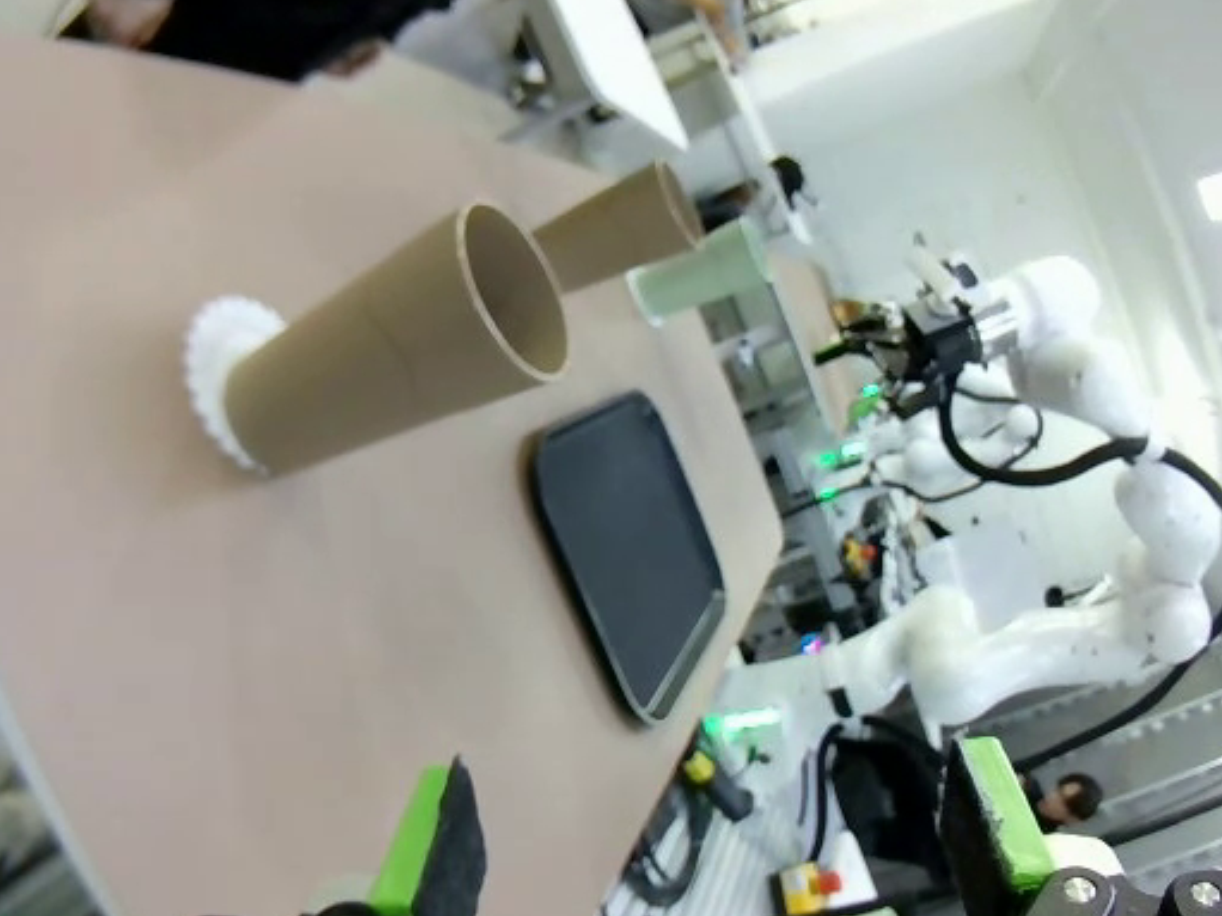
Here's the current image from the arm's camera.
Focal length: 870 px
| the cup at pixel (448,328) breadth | 0.072 m. |
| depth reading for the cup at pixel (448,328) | 0.339 m. |
